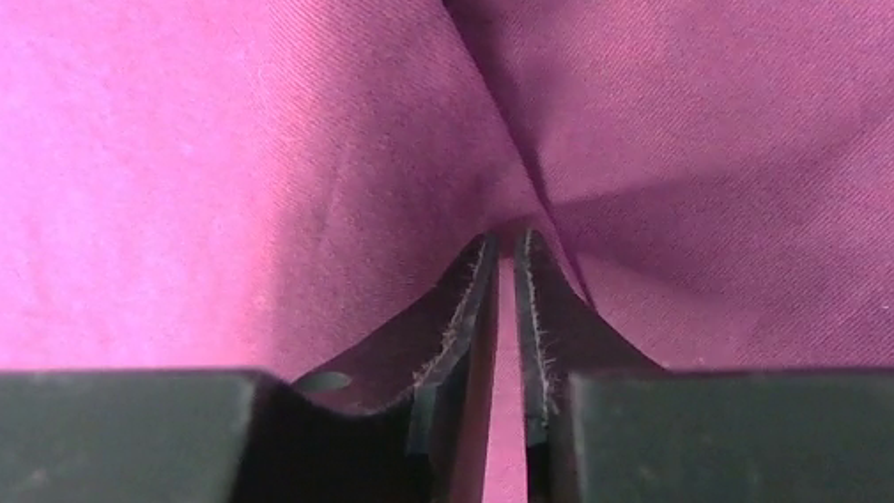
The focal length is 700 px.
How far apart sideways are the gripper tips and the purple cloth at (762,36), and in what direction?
45 millimeters right.
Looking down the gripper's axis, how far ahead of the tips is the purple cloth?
13 millimeters.
